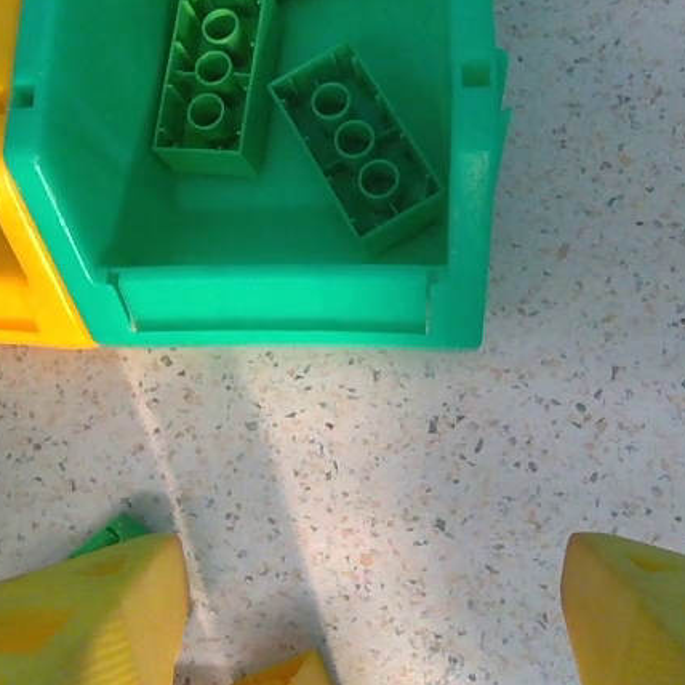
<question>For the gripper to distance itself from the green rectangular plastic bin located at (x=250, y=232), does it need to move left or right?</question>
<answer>Right</answer>
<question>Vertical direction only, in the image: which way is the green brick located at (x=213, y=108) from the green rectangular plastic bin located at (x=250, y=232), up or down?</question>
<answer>Up</answer>
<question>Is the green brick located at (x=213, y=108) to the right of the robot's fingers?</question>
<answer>No</answer>
